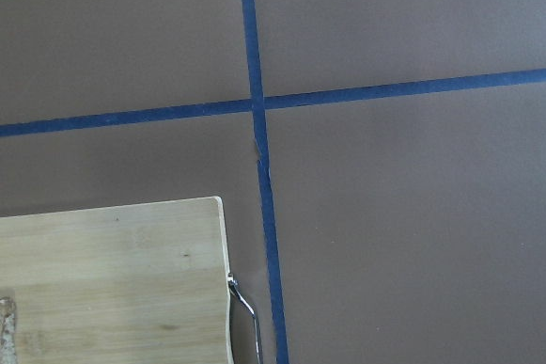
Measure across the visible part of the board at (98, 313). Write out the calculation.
Actual size ≈ 17.2 cm
Edge pixels: (17, 322), (229, 301)
Size in pixels = √((229 − 17)² + (322 − 301)²) = 213 px
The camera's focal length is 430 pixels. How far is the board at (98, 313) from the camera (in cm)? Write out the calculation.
Depth = focal length × actual size ÷ size in pixels = 430 × 17.2 ÷ 213 = 34.7 cm
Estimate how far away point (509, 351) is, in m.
0.354
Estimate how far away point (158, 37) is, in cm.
35.7
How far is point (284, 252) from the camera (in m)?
0.356
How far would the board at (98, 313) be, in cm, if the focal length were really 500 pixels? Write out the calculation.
Depth = focal length × actual size ÷ size in pixels = 500 × 17.2 ÷ 213 = 40.4 cm
